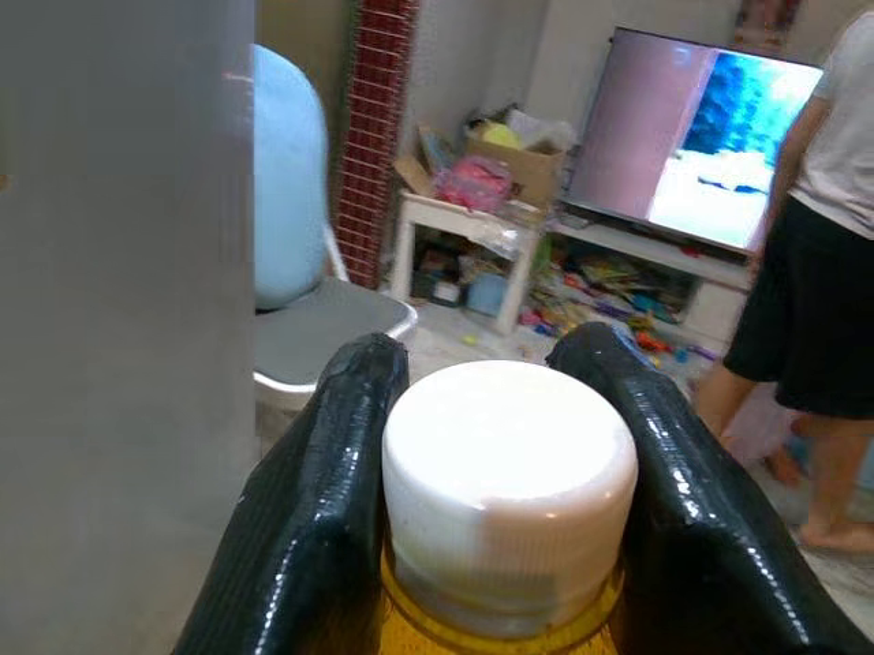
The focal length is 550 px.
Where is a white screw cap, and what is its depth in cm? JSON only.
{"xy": [510, 478], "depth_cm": 5.7}
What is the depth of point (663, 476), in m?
0.061
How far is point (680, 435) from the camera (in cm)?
6.4
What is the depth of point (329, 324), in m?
0.992
